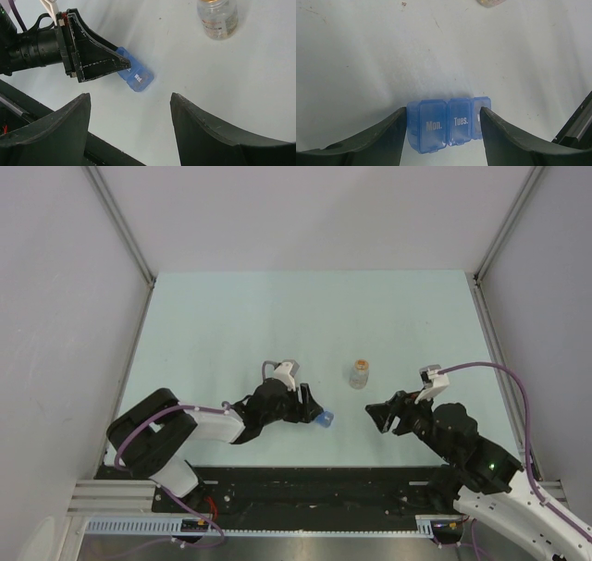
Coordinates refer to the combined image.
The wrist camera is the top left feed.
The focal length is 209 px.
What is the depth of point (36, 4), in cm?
61.8
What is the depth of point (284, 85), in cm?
26.2
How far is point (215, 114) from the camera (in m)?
0.292
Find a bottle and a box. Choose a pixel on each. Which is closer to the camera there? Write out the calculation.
Bottle: pixel (217, 9), depth: about 25.7 cm
Box: pixel (137, 75), depth: about 34.9 cm
Comparison: 25.7 < 34.9
Closer: bottle
